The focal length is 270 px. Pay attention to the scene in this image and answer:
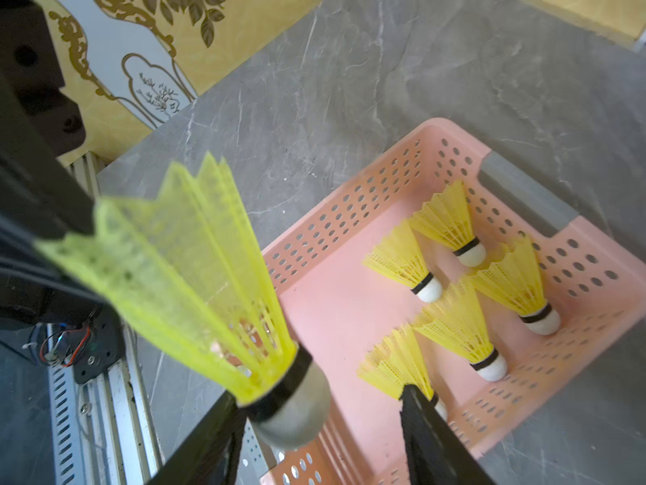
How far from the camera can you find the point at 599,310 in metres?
0.221

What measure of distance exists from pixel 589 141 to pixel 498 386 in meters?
0.276

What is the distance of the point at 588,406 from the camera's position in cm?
22.9

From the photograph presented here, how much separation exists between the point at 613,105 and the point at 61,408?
29.80 inches

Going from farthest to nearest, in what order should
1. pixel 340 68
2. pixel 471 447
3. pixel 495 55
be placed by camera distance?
1. pixel 340 68
2. pixel 495 55
3. pixel 471 447

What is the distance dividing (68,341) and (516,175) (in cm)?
55.7

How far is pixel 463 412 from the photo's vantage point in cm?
23.3

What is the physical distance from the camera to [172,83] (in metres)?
0.510

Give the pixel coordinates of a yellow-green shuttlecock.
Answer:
(195, 294)

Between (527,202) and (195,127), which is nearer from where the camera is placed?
(527,202)

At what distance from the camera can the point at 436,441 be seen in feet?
0.225

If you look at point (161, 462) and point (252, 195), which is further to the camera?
point (252, 195)

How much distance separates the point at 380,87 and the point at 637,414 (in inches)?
16.91

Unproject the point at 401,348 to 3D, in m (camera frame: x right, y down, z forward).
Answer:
(0.074, 0.092, 0.256)

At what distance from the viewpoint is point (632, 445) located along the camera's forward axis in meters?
0.215

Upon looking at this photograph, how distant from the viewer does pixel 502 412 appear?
19.0cm

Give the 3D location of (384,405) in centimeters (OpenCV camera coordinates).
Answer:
(5.9, 14.7, 26.3)

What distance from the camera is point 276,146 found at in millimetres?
423
